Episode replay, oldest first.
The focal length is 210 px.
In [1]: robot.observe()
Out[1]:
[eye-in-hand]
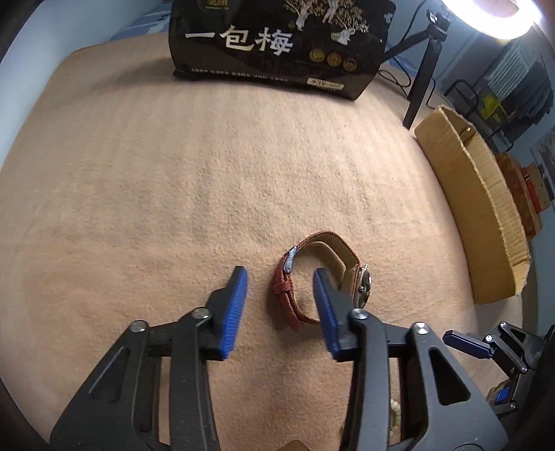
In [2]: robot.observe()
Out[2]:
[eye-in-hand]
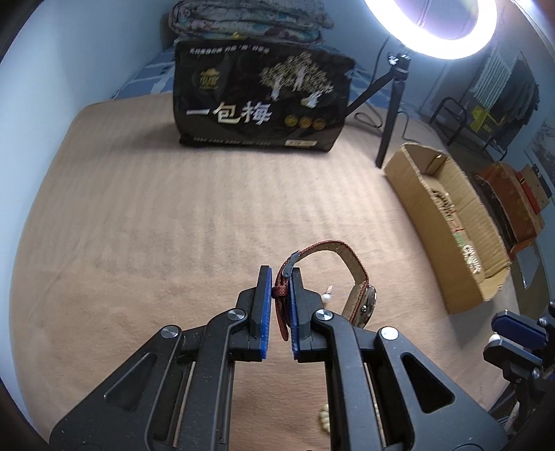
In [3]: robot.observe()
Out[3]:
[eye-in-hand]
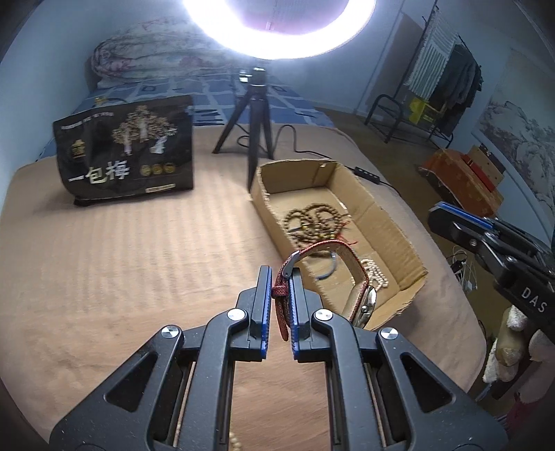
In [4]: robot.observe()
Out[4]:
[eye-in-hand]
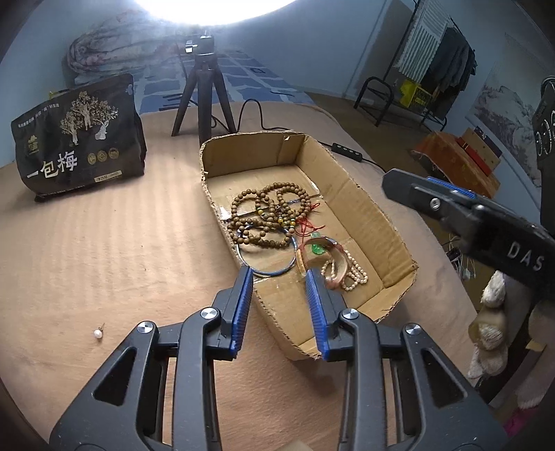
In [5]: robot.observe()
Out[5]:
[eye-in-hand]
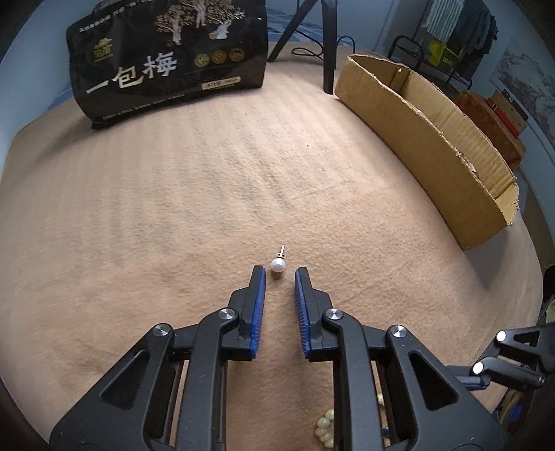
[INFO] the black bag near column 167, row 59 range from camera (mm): 160
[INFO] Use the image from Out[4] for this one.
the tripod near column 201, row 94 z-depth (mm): 243
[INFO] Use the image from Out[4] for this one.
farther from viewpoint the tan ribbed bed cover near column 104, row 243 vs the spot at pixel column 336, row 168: spot at pixel column 336, row 168
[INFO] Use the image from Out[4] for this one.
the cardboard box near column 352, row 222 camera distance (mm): 277
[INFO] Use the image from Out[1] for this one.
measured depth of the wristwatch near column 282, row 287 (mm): 112
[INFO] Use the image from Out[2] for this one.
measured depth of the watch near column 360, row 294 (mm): 107
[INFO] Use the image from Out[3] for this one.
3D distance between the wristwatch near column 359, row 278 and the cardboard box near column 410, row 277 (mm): 226
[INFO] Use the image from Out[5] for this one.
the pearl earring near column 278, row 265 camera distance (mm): 128
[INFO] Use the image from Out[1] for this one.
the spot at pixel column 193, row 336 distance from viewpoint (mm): 63
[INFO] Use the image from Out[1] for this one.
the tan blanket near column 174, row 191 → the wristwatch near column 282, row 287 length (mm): 97
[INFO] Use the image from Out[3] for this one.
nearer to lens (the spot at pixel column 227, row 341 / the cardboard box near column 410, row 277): spot at pixel column 227, row 341
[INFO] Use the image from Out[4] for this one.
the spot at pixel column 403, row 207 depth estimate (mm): 371
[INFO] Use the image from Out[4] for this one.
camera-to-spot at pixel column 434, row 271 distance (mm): 291
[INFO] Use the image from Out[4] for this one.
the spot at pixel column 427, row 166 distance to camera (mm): 1322
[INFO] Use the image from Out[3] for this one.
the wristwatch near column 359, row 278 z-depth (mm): 116
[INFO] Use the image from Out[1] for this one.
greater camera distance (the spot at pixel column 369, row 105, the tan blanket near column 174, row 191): spot at pixel column 369, row 105
